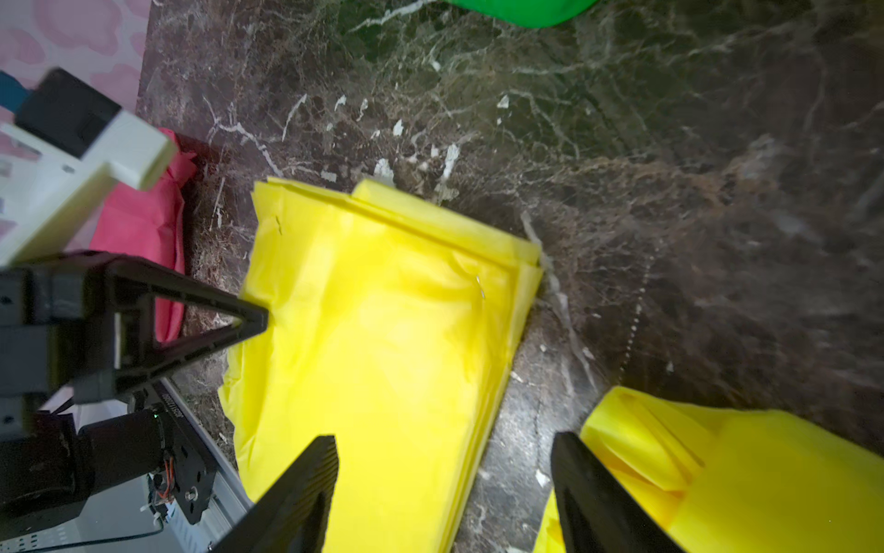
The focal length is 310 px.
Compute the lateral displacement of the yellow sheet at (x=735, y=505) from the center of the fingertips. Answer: 0.094 metres to the right
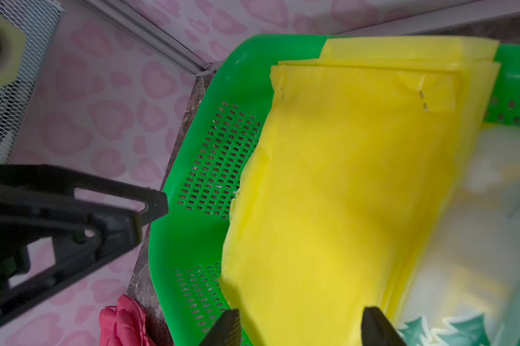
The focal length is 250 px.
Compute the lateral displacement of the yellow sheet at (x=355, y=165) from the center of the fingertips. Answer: 0.037 metres to the right
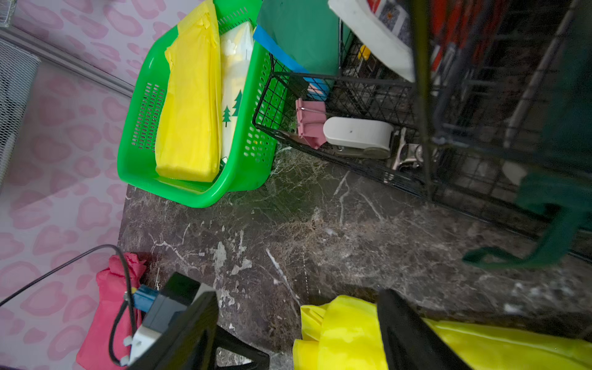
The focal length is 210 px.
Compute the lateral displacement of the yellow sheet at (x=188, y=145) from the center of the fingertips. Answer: 0.171 metres to the left
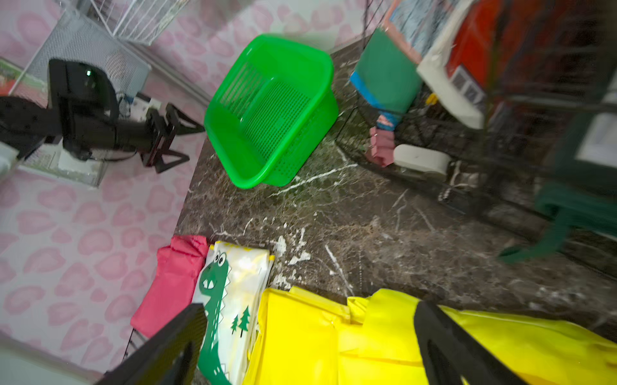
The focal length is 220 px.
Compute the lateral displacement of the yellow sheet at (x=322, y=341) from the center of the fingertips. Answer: 0.022 metres to the right
